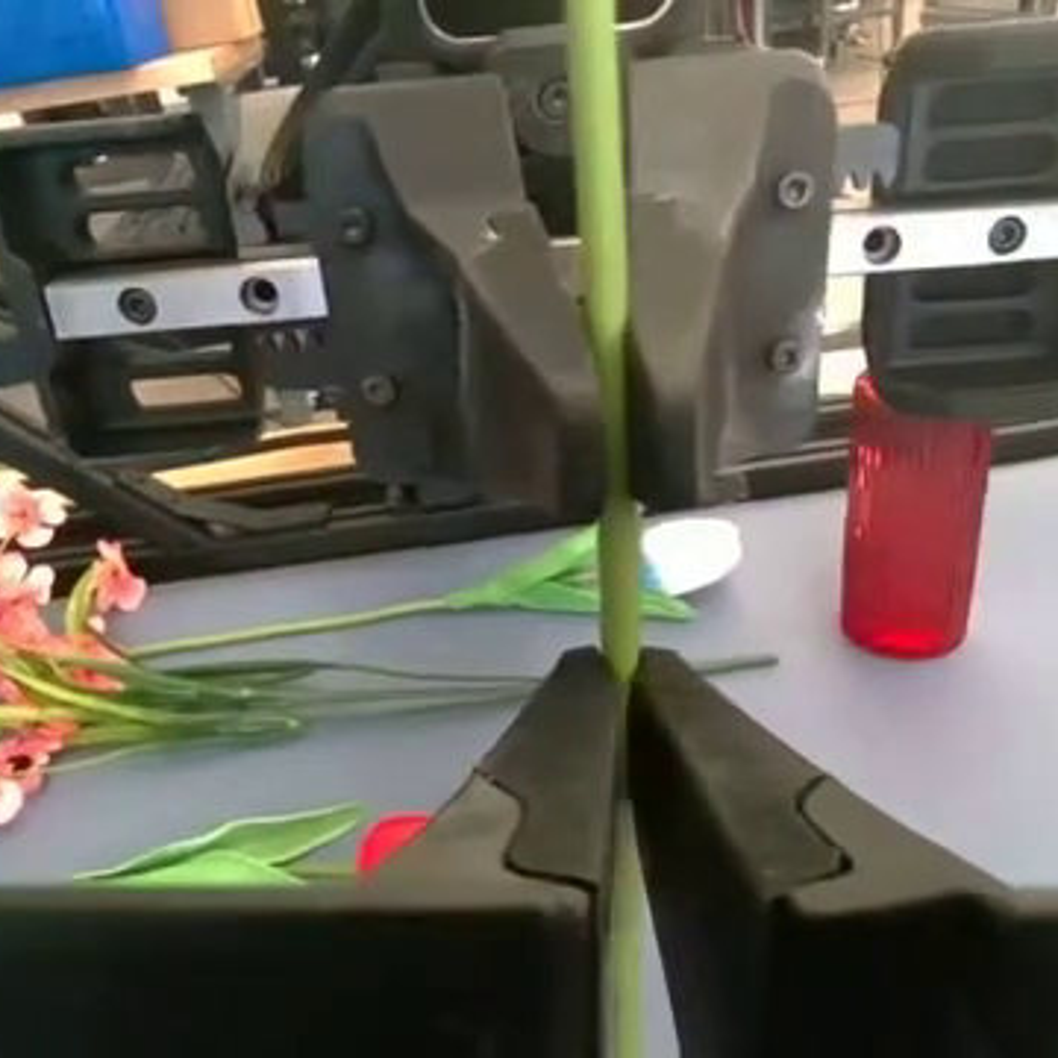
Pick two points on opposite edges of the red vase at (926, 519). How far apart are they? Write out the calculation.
Physical size: about 4.8 cm
Opposite edges: (847, 513), (979, 523)
Size in pixels = sqrt((979 - 847)^2 + (523 - 513)^2) = 132 px
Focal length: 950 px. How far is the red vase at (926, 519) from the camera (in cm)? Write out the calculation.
Depth = focal length * physical size / size in pixels = 950 * 4.8 / 132 = 34.5 cm
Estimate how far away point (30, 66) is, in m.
1.904
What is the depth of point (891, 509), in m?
0.357
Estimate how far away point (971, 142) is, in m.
0.151
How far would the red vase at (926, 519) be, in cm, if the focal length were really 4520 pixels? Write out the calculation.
Depth = focal length * physical size / size in pixels = 4520 * 4.8 / 132 = 164.4 cm
